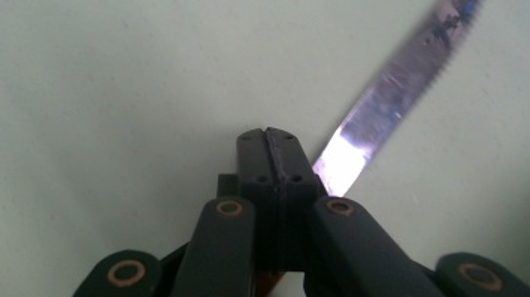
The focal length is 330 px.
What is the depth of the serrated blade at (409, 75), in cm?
11.5
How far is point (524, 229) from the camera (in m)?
0.11
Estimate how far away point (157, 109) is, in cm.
11.4
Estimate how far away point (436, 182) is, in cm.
10.8
